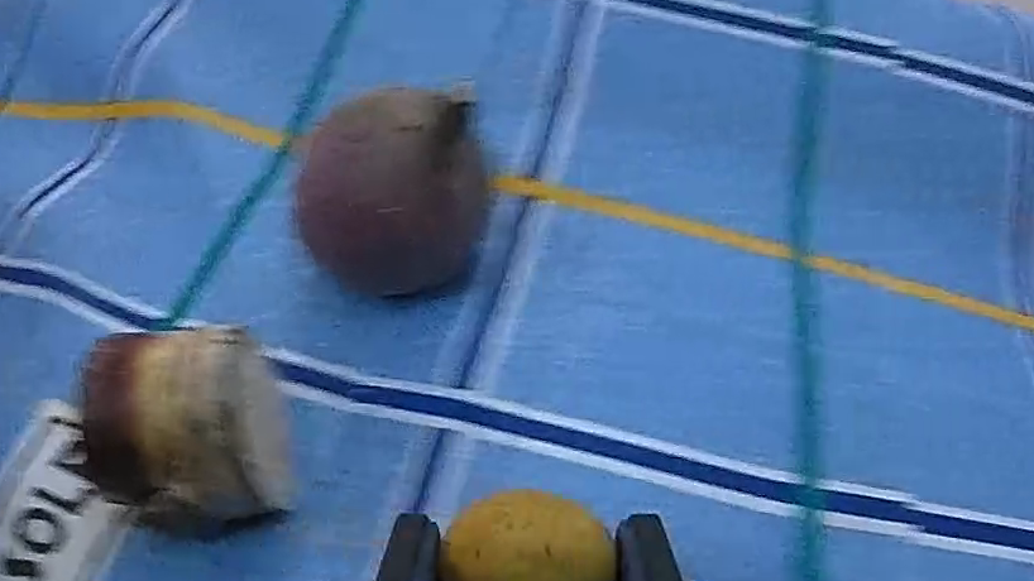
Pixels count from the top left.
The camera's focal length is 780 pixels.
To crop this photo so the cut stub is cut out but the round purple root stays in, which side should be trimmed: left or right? left
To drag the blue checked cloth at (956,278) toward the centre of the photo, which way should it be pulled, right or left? left
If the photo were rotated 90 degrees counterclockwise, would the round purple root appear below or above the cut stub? above
